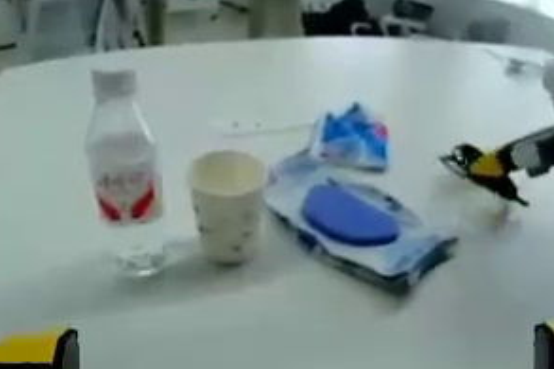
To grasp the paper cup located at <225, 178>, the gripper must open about 55 mm.
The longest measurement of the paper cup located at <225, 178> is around 100 mm.
